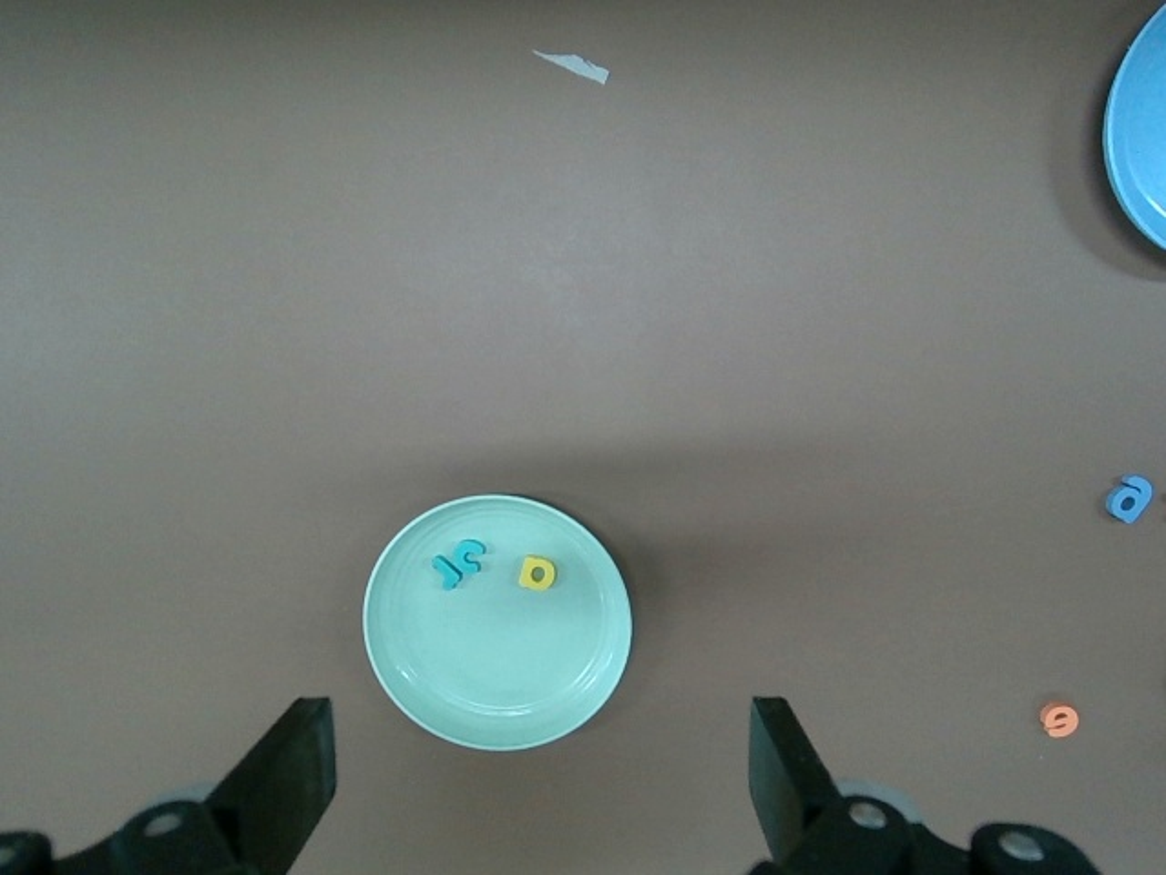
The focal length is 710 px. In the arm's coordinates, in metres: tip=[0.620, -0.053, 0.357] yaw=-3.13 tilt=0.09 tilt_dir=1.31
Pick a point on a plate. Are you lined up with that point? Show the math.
Plate: at (496, 664)
Spot straight below the gripper: (586, 445)
Gap right in the picture ≈ -0.072 m
Gap up in the picture ≈ -0.168 m
Picture right, in the arm's axes = (cos(yaw), sin(yaw)) = (cos(-3.13), sin(-3.13)) = (-1.000, -0.012)
Picture up, in the arm's axes = (-sin(yaw), cos(yaw)) = (0.012, -1.000)
Move = gap right × picture right + gap up × picture up = -0.072 × (-1.000, -0.012) + (-0.168) × (0.012, -1.000) = (0.070, 0.169) m
New position = tip + move = (0.620, -0.053) + (0.070, 0.169) = (0.690, 0.116) m
Length of the move = √(0.070² + 0.169²) = 0.183 m
Lined up (within 0.02 m)? 0.183 ≥ 0.02, so no
